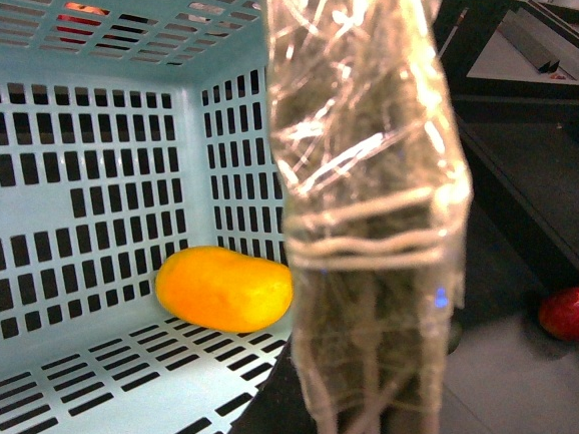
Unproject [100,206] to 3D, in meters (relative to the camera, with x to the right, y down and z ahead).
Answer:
(-0.142, -0.008, 0.303)

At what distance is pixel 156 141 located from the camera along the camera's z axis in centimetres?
32.4

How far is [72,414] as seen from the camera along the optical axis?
231 millimetres

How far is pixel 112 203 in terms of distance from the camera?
30.8 cm

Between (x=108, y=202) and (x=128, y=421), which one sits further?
(x=108, y=202)

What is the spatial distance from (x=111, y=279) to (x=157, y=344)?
0.212 feet

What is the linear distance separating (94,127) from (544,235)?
30.61 inches

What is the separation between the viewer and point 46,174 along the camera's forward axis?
10.97 inches

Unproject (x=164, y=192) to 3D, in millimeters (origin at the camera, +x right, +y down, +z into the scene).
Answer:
(-103, -20, 332)

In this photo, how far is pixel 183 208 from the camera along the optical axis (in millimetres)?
340

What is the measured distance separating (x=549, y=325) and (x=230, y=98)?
25.55 inches

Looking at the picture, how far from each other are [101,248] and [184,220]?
0.223 ft

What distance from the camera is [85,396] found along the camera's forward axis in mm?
243

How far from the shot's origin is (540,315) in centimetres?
67.0

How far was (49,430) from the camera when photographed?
21.9 centimetres

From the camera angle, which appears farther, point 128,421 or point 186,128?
point 186,128

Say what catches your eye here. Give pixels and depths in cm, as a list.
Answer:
- mango (222, 287): 28.5 cm
- slotted floor (97, 392): 24.6 cm
- red apple (571, 313): 63.2 cm
